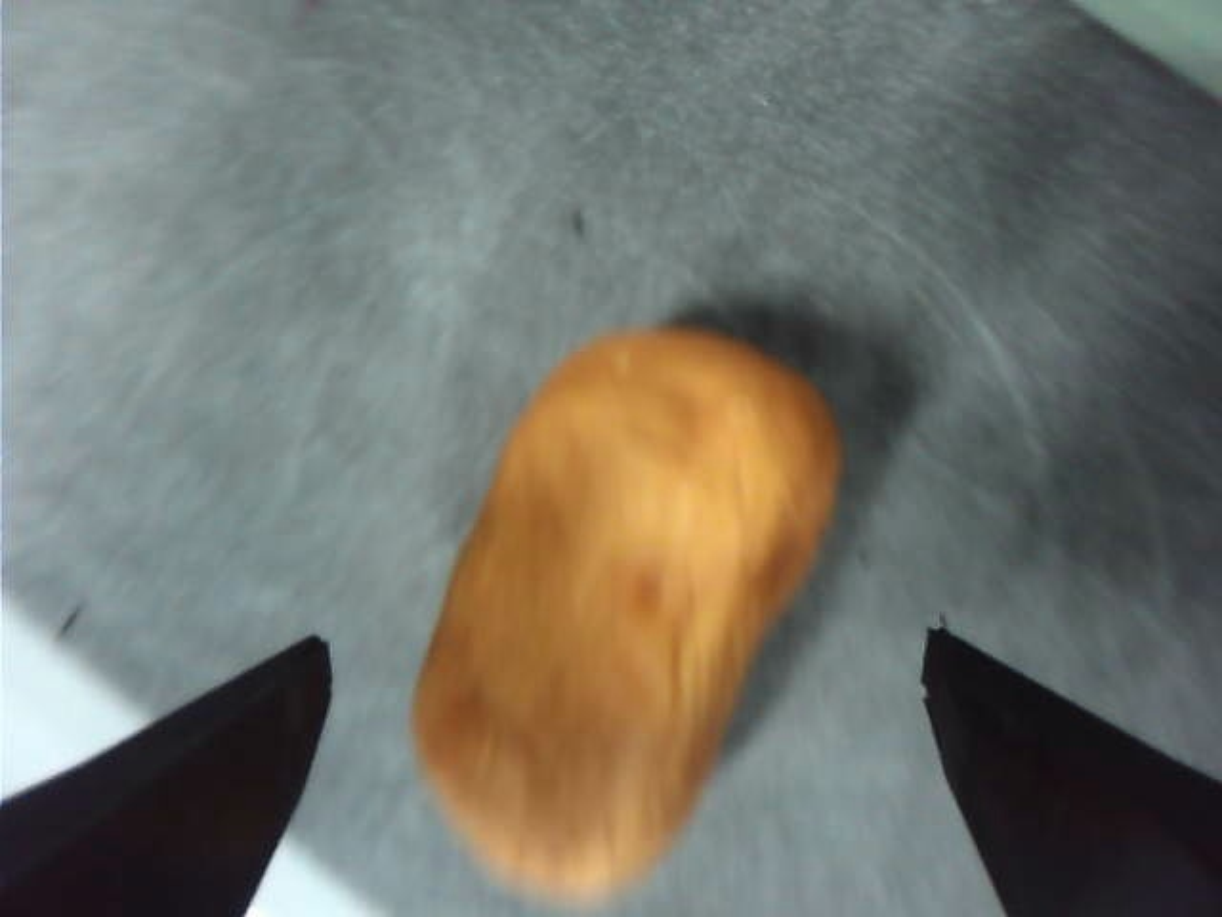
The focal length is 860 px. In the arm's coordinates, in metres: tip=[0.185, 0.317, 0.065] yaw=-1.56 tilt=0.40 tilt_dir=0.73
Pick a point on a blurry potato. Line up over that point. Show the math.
Blurry potato: pixel (631, 600)
Where the gripper would land: (633, 662)
Error right in the image ≈ 0.002 m
Error up in the image ≈ 0.011 m
Image right, in the arm's axes = (cos(yaw), sin(yaw)) = (cos(-1.56), sin(-1.56)) = (0.011, -1.000)
Image up, in the arm's axes = (-sin(yaw), cos(yaw)) = (1.000, 0.011)
Move = error right × image right + error up × image up = 0.002 × (0.011, -1.000) + 0.011 × (1.000, 0.011) = (0.011, -0.002) m
Goal = tip + move = (0.185, 0.317) + (0.011, -0.002) = (0.196, 0.315) m
Length of the move = √(0.011² + (-0.002)²) = 0.011 m
Lined up to begin with (within 0.02 m)? 0.011 < 0.02, so yes
